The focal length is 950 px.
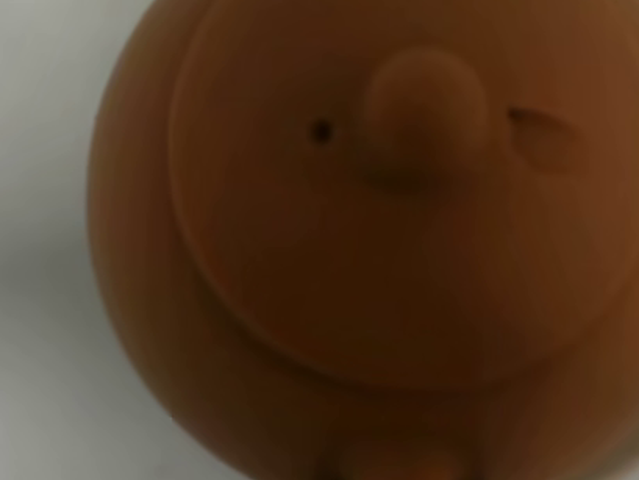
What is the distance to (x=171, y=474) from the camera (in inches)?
5.75

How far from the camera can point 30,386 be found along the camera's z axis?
15.2cm

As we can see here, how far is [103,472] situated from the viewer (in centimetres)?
14.8

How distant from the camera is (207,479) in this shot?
0.475ft
